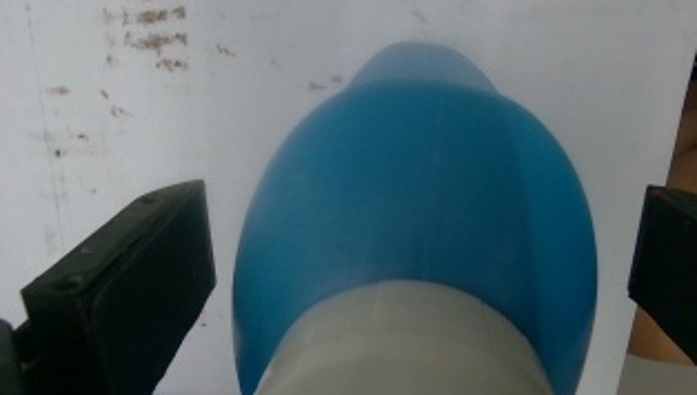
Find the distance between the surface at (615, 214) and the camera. 23.1 cm
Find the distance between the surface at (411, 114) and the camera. 8.8 cm
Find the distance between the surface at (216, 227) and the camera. 25.1 cm
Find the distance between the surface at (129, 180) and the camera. 24.8 cm
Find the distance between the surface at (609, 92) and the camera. 21.4 cm
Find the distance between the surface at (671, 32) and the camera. 20.4 cm
